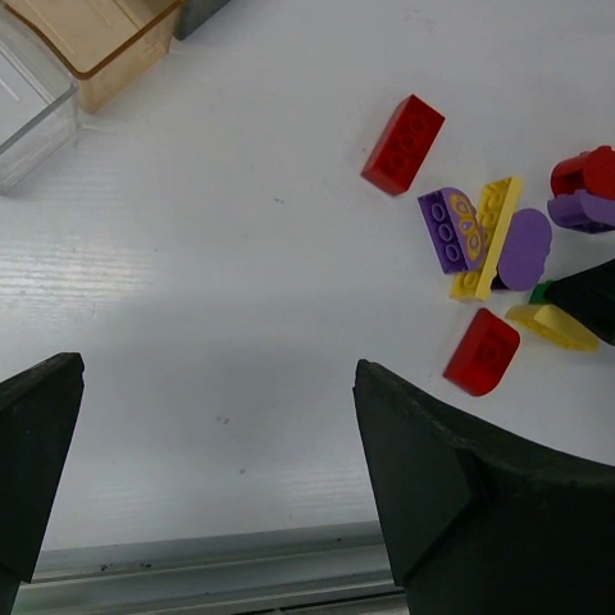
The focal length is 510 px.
If you covered the left half of this photo with your hand, would most of the purple rounded brick at (582, 212) still be visible? Format: JSON
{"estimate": "yes"}

To reach the yellow strip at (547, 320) from the image centre, should the gripper move away from or towards the image's right edge? Format: JSON
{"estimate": "towards"}

Going by the picture, should the yellow strip be shifted right or left to make it more off-centre? Format: JSON
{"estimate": "right"}

